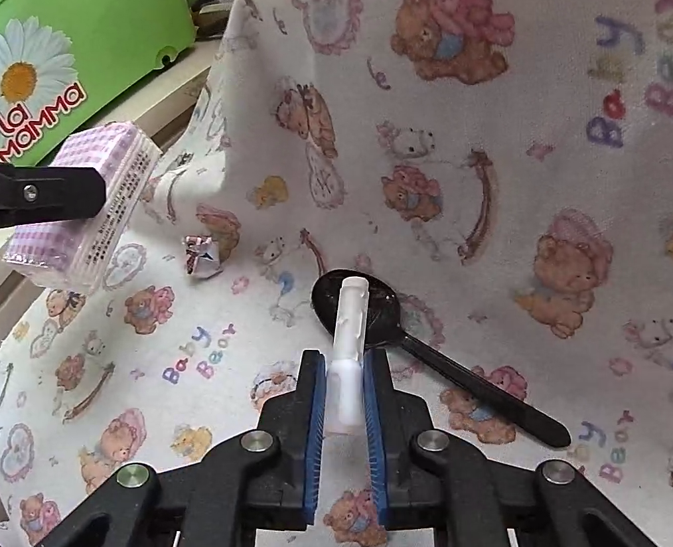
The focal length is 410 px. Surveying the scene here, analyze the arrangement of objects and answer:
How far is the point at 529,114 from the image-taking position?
0.287ft

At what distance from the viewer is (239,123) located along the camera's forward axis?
15.8 cm

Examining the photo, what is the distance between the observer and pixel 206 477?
65mm

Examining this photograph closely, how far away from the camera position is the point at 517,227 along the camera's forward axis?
11.2cm

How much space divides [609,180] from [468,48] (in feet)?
0.156

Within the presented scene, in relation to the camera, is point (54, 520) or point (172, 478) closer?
point (172, 478)

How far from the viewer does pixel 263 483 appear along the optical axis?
70 mm

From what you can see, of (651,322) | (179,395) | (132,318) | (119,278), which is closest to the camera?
(651,322)

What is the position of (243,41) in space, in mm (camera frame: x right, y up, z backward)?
(-37, 92, -140)

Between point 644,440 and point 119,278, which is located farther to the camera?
point 119,278

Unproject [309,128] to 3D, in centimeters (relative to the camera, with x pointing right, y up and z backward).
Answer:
(-1.0, 5.5, -14.8)

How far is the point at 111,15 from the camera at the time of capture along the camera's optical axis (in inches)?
11.03

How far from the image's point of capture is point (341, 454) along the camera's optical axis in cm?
13.8

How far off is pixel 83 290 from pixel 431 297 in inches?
5.52

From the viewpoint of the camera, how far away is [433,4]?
0.082m

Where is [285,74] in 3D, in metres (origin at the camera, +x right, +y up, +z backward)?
(-0.020, 0.075, -0.140)

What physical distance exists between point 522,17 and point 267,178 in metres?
0.126

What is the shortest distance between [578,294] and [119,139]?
0.178 metres

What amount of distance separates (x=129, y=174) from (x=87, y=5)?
259 mm

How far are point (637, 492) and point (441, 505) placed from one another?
0.101 meters

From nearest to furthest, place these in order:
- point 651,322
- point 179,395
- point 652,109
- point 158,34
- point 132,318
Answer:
point 652,109
point 651,322
point 179,395
point 132,318
point 158,34

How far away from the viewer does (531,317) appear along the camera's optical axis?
0.127 metres

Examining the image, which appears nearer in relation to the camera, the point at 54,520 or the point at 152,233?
the point at 54,520
